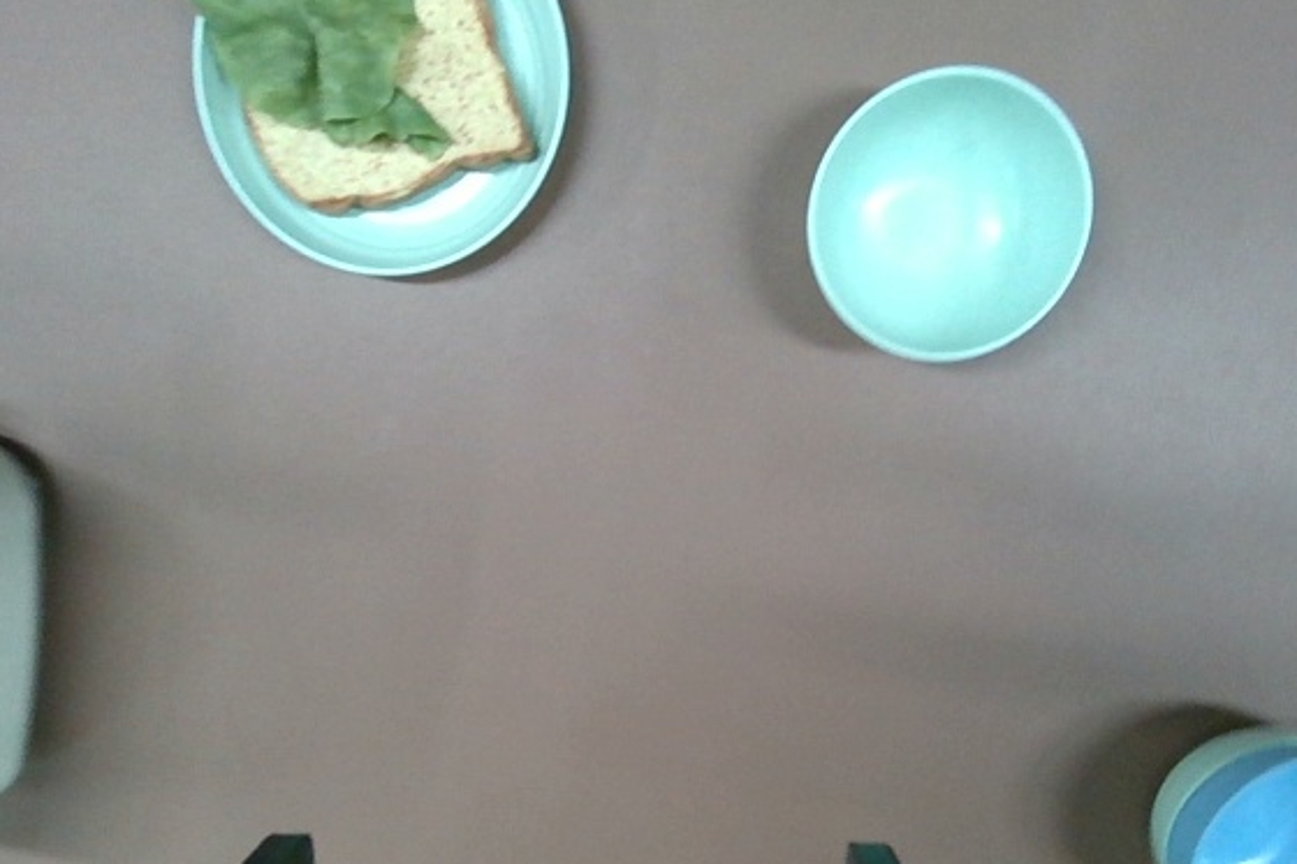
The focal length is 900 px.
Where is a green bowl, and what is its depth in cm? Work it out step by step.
Position in the image: (950, 195)
Edges: (950, 68), (950, 360)
Size in the image = 360 - 68 = 292 px
Physical size: about 13.8 cm
Distance from the camera = focal length * physical size / size in the image = 900 * 13.8 / 292 = 42.5 cm
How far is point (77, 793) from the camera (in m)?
0.61
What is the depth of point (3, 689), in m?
0.55
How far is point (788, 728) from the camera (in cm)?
55.8
